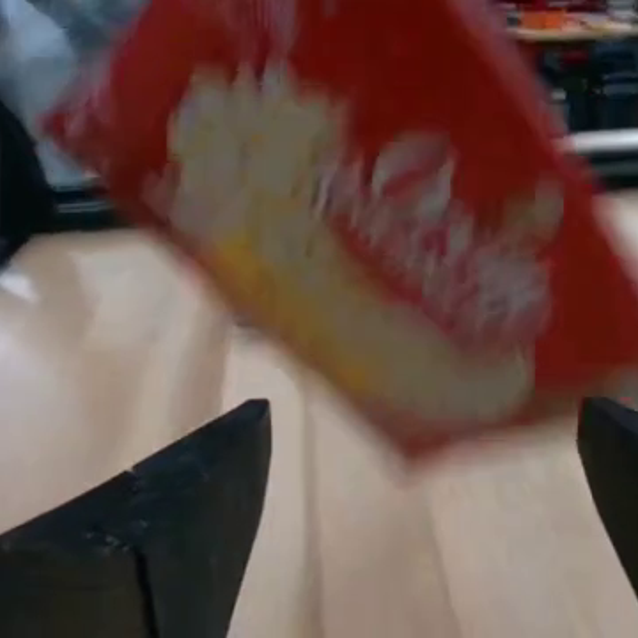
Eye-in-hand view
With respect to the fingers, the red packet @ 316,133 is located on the left.
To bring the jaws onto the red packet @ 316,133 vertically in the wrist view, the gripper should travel 5 cm up.
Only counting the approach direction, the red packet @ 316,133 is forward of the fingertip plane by 4 cm.
